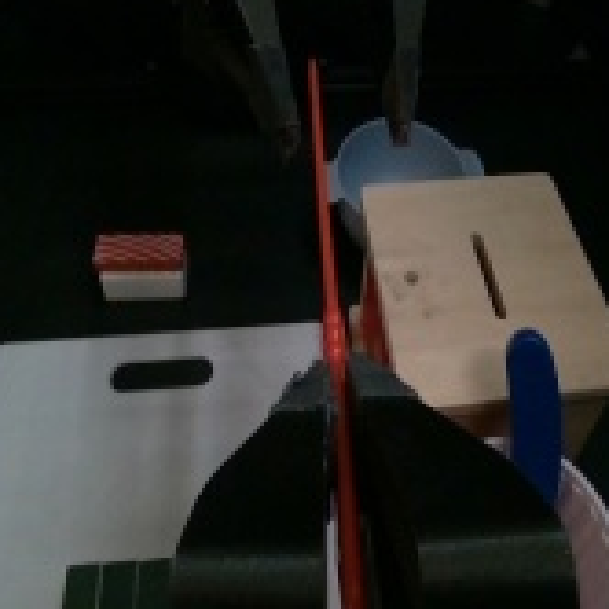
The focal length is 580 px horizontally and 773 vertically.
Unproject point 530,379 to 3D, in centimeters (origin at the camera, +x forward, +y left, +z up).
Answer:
(29.6, -11.8, -2.9)

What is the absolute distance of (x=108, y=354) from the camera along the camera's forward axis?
0.469 m

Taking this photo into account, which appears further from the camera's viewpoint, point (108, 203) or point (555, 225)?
point (108, 203)

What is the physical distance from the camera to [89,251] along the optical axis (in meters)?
0.526

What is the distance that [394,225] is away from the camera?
40.4cm

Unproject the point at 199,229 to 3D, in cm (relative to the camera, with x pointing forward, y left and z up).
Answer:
(54.7, 9.9, 5.3)

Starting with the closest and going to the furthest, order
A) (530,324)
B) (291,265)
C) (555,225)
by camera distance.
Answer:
(530,324)
(555,225)
(291,265)

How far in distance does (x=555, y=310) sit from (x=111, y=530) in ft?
1.048

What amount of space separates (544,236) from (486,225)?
42 mm

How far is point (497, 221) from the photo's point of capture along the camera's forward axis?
410 millimetres

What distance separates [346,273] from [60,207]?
0.278 m

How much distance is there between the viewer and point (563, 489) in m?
0.324

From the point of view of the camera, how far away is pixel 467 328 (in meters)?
0.362

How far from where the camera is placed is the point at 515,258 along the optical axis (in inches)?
15.47

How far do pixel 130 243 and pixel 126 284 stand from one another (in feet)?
0.085

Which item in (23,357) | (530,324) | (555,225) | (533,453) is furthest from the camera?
(23,357)

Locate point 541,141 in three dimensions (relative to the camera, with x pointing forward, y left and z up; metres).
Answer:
(0.642, -0.266, 0.137)

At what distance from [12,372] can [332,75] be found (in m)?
0.420

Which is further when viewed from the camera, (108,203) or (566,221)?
(108,203)

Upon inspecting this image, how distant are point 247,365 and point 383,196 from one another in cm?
15.0

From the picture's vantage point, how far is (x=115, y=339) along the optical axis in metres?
0.476

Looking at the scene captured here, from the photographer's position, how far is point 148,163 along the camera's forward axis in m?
0.591

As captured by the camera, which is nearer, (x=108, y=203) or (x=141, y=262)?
(x=141, y=262)
